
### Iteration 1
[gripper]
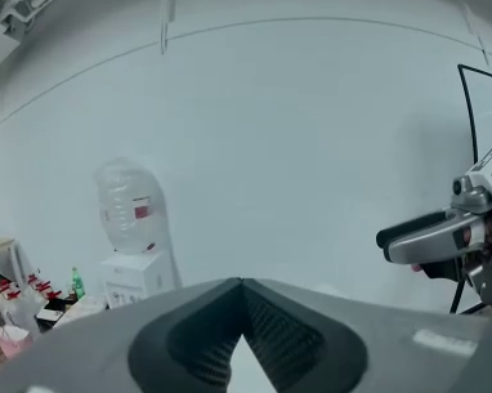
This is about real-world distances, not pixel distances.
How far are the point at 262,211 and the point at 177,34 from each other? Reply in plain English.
Going straight from the point at 262,211 to the point at 177,34 covers 1208 mm.

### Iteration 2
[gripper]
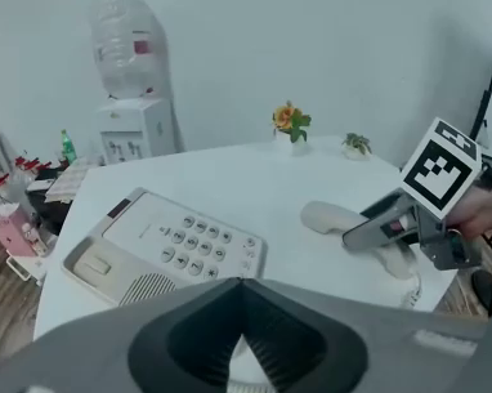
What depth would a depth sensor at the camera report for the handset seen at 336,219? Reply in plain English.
Seen from the camera, the handset seen at 336,219 lies at a depth of 300 mm.
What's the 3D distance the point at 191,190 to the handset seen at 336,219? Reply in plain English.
The distance from the point at 191,190 to the handset seen at 336,219 is 291 mm.
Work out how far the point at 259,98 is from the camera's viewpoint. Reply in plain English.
Along the camera's viewing axis, the point at 259,98 is 922 mm out.
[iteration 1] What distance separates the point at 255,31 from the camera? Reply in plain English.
The depth of the point at 255,31 is 893 mm.
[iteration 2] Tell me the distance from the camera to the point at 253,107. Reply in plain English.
The point at 253,107 appears at a camera distance of 955 mm.
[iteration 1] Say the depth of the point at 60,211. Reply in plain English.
The camera is separated from the point at 60,211 by 1197 mm.
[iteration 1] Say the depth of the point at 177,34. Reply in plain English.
The distance from the camera to the point at 177,34 comes out to 936 mm.
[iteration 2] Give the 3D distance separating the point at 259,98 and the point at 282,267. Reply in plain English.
As the crow flies, the point at 259,98 to the point at 282,267 is 886 mm.
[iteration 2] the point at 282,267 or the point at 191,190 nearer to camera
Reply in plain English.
Comparing the point at 282,267 and the point at 191,190, the smaller distance from the camera belongs to the point at 282,267.
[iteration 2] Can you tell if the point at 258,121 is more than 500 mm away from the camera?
yep
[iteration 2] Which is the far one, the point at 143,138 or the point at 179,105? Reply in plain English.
Of the two, the point at 143,138 and the point at 179,105, the farther is the point at 179,105.
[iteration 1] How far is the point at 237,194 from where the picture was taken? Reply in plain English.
The point at 237,194 lies at roughly 1021 mm from the camera.
